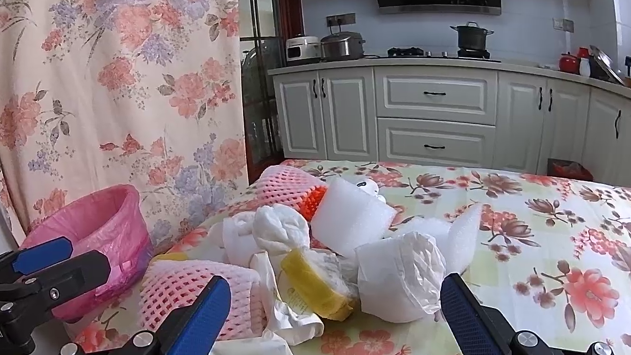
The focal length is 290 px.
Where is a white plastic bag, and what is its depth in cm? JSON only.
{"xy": [401, 273], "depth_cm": 21.1}
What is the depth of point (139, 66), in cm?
46.3
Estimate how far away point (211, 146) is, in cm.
70.2
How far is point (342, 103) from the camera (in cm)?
181.0
